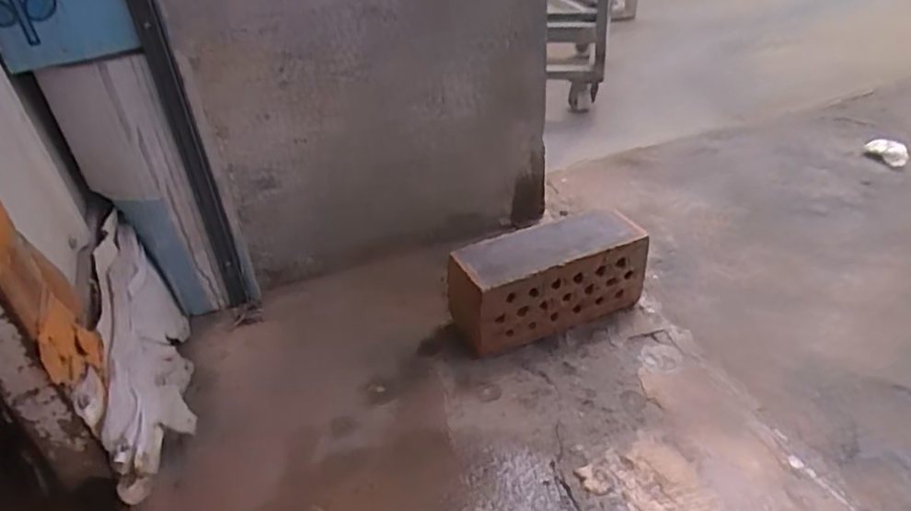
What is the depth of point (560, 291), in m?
0.74
